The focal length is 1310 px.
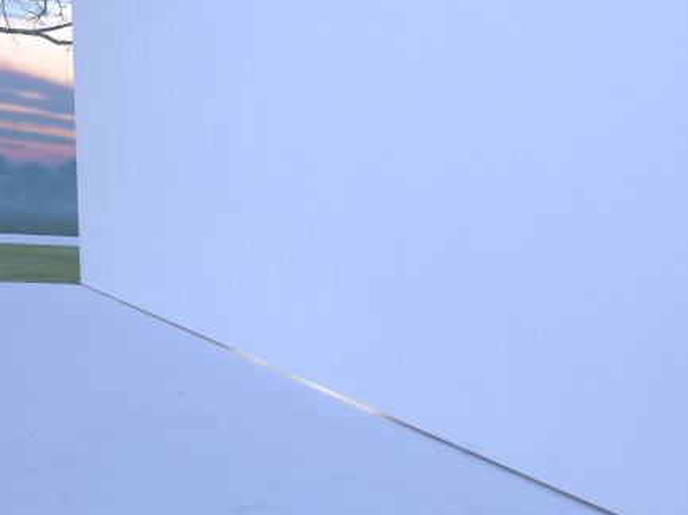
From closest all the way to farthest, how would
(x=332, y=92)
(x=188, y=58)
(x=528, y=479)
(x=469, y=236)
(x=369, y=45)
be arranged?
(x=528, y=479) → (x=469, y=236) → (x=369, y=45) → (x=332, y=92) → (x=188, y=58)

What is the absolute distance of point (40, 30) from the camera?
1479 cm

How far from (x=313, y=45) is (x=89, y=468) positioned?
6.58 feet

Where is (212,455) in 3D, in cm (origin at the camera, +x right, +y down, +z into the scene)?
(-32, 46, 316)

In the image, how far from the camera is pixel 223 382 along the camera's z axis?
4.52m

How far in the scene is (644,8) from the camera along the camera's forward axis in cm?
267

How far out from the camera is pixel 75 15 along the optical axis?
902 centimetres

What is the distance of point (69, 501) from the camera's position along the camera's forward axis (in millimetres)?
2593

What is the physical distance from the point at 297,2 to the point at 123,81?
3.06 metres

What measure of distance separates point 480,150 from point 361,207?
2.72 ft

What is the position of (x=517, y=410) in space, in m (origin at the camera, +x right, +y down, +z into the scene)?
(0.40, 0.35, 3.08)

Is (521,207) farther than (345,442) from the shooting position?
No

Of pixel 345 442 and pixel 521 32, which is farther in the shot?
pixel 345 442

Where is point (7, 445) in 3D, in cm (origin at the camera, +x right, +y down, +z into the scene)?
(-80, 44, 317)

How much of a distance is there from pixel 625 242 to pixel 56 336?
3.59 m

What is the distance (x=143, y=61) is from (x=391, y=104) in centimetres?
341

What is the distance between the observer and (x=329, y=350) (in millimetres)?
4360

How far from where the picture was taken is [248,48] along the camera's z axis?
5277 mm

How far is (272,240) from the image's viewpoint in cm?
498

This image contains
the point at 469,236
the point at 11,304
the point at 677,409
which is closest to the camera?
the point at 677,409

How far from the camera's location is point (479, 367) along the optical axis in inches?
129

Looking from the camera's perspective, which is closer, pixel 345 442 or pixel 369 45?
pixel 345 442

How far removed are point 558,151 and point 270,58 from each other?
221 centimetres
